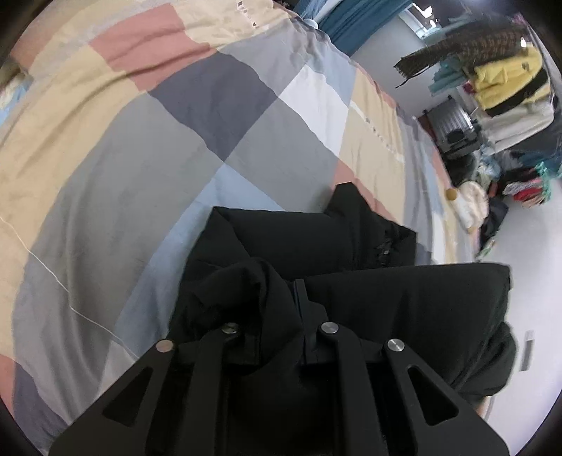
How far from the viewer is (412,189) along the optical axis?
512 millimetres

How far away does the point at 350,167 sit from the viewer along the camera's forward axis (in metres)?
0.401

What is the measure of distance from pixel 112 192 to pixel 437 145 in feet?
6.827

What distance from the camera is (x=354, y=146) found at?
42.2 centimetres

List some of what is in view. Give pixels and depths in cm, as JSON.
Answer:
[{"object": "black padded jacket", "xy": [299, 245], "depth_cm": 22.7}, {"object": "patchwork bed cover", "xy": [140, 140], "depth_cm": 19.1}]

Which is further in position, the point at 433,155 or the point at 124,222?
the point at 433,155

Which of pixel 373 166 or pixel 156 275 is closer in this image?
pixel 156 275

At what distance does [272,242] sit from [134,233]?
140mm

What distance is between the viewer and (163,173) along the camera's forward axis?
20.4 centimetres

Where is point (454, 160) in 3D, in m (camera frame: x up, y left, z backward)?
(0.634, -1.588, -1.392)

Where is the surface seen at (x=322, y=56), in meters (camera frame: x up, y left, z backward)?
(0.474, -0.121, -0.436)

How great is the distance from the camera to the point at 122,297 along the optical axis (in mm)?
160

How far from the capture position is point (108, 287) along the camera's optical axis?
15.2 cm

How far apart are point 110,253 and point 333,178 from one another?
34.8cm

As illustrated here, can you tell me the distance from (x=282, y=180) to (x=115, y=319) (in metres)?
0.272

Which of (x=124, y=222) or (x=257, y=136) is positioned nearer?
(x=124, y=222)

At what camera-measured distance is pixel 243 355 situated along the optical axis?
0.231 ft

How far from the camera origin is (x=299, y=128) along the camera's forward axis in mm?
346
